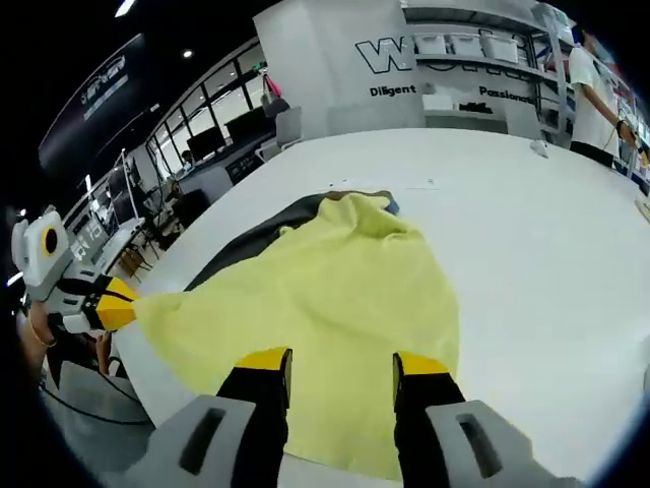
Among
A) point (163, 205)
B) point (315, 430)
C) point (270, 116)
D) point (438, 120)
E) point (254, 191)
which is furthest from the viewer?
point (163, 205)

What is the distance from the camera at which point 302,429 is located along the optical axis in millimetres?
146

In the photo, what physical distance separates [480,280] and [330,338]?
0.617 feet

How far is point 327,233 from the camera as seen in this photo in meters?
0.344

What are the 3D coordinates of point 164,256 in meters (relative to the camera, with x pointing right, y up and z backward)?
(-0.538, -0.003, -0.503)

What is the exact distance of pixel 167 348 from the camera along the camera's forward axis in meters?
0.237

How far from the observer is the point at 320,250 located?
1.047 feet

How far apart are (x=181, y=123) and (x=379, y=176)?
18.282 feet

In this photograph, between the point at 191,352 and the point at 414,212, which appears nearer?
the point at 191,352

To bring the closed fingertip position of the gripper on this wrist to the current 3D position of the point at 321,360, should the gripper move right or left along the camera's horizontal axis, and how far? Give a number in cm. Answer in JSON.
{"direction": "left", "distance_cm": 2.8}

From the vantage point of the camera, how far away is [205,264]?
39.1cm

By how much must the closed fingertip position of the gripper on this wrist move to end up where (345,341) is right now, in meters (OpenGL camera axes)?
(-0.003, -0.032, -0.079)

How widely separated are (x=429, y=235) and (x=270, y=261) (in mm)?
238

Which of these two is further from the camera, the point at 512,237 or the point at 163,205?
the point at 163,205

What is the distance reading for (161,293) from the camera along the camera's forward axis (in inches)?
14.39

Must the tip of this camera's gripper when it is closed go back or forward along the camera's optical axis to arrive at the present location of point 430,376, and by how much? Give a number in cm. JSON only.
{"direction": "back", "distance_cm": 5.4}

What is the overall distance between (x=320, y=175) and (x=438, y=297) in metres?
0.474

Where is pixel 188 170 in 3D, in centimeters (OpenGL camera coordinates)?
(-190.3, 108.7, -208.6)

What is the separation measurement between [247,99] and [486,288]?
13.630ft

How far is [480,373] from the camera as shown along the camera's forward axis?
144 millimetres

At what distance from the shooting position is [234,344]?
23.0 centimetres

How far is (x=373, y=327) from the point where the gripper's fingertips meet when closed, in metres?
0.088

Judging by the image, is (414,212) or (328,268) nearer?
(328,268)

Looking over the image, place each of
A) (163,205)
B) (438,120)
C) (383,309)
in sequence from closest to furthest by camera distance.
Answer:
1. (383,309)
2. (438,120)
3. (163,205)

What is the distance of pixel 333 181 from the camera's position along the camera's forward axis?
1.677 ft

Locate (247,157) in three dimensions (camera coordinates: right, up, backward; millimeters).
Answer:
(-1000, 1088, -2042)

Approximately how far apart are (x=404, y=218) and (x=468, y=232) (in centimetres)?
10.7
